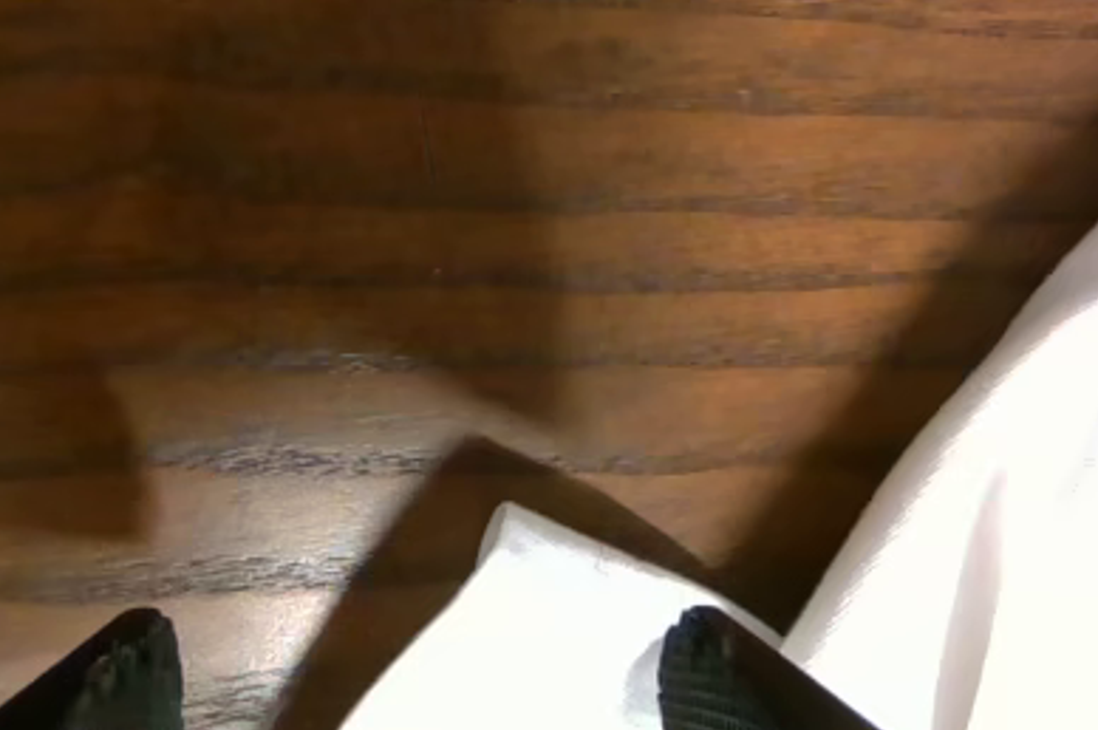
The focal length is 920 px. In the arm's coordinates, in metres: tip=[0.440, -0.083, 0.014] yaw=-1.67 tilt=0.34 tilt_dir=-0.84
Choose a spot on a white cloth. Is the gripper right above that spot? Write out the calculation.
White cloth: pixel (1056, 623)
Going straight down, the gripper lands at: (377, 562)
Error right in the image: about 0.101 m
Error up in the image: about -0.017 m
Image right, in the arm's axes = (cos(yaw), sin(yaw)) = (cos(-1.67), sin(-1.67)) = (-0.099, -0.995)
Image up, in the arm's axes = (-sin(yaw), cos(yaw)) = (0.995, -0.099)
Move = error right * image right + error up * image up = 0.101 * (-0.099, -0.995) + (-0.017) * (0.995, -0.099) = (-0.027, -0.099) m
Goal = tip + move = (0.440, -0.083) + (-0.027, -0.099) = (0.413, -0.182) m
Length of the move = sqrt((-0.027)^2 + (-0.099)^2) = 0.103 m
Lined up (within 0.02 m)? 0.103 >= 0.02, so no
